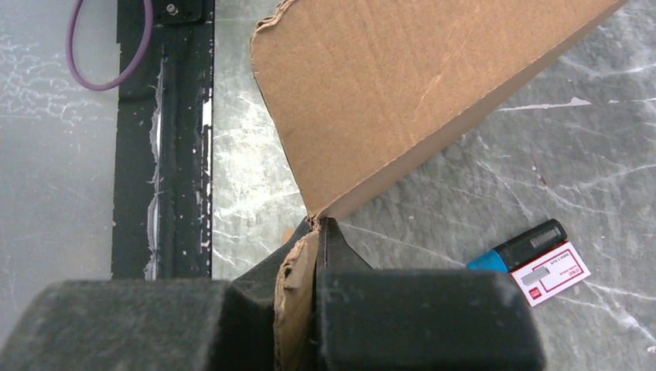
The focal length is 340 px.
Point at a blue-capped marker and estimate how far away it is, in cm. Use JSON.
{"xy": [541, 239], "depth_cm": 34.0}
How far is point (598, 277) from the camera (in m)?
0.343
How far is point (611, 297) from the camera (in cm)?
33.9
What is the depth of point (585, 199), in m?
0.355
